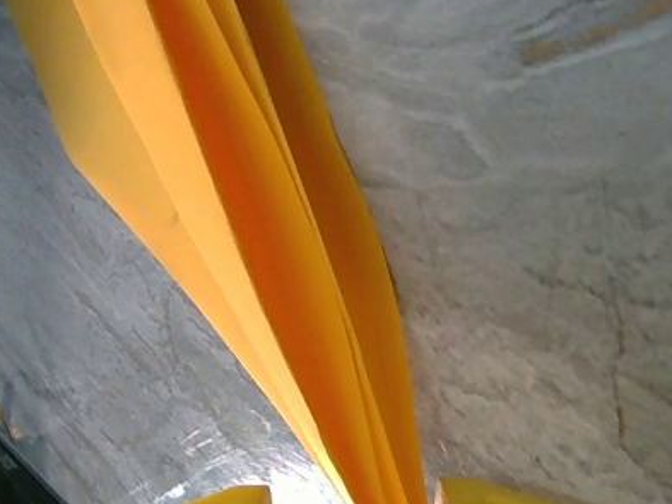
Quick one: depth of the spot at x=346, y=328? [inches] 3.8 inches
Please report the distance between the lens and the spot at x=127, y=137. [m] 0.132 metres
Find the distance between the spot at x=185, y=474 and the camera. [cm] 19.0 centimetres
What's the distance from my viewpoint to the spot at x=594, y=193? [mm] 70 millimetres
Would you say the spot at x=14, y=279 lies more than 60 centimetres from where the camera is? Nope
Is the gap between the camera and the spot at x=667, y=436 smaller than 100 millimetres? Yep
